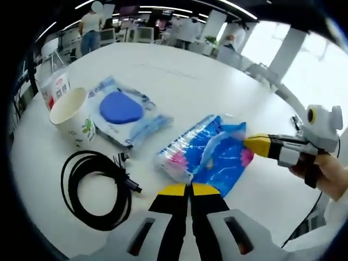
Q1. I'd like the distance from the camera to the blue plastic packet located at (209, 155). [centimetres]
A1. approximately 14.3 cm

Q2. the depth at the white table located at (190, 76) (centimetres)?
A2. approximately 40.2 cm

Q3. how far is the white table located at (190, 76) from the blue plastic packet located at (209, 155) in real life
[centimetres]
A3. approximately 35.7 cm

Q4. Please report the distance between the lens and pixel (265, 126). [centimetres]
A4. approximately 35.1 cm

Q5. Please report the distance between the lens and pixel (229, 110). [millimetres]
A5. approximately 327 mm

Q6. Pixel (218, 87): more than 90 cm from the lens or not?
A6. nope

